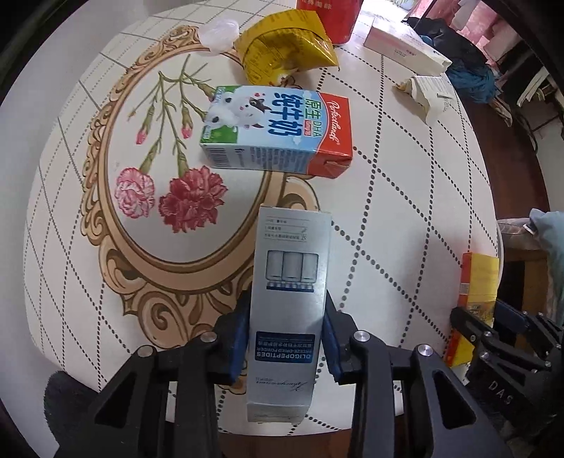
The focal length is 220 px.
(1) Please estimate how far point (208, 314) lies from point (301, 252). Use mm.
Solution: 71 millimetres
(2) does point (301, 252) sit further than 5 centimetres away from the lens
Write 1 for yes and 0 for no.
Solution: 1
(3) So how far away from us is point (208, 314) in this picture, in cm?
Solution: 12.3 centimetres
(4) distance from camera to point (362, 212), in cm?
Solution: 13.5 centimetres
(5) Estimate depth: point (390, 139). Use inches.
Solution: 5.7 inches
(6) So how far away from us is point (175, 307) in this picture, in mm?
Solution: 122 millimetres
